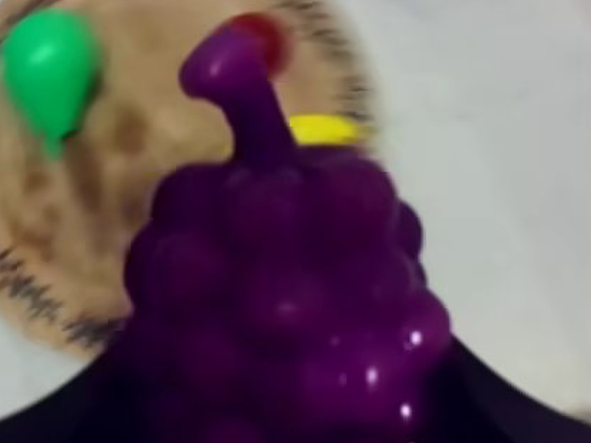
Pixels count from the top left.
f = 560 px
Report the depth value at pixel (536, 198). Reply in plain English.
It's roughly 39.1 cm from the lens.
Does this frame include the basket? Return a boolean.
False
Point to the board, then give the depth in cm.
(118, 179), 34.0 cm
